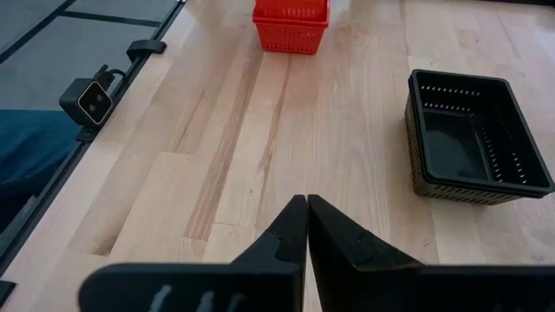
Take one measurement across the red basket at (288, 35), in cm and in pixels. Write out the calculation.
Actual size ≈ 10.2 cm
Opposite edges: (258, 31), (327, 26)
Size in pixels = √((327 - 258)² + (31 - 26)²) = 69 px
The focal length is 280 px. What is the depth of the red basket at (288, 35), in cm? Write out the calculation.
Distance = focal length · actual size / size in pixels = 280 · 10.2 / 69 = 41.4 cm
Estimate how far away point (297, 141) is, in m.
0.36
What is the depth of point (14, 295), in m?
0.26
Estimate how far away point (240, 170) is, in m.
0.33
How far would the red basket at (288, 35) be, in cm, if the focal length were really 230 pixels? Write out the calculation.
Distance = focal length · actual size / size in pixels = 230 · 10.2 / 69 = 34.0 cm
